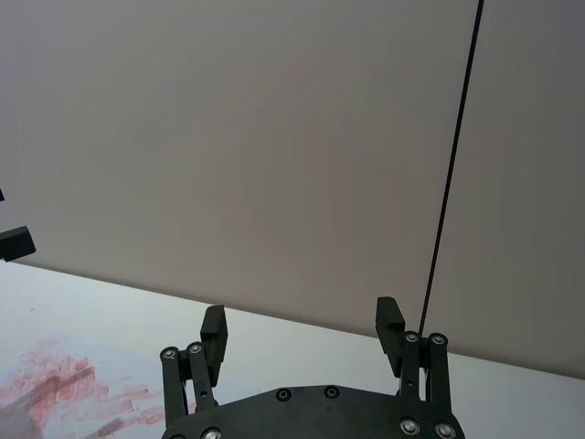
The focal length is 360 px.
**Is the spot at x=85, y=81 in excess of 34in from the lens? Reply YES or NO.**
NO

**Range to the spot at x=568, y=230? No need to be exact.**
~0.39m

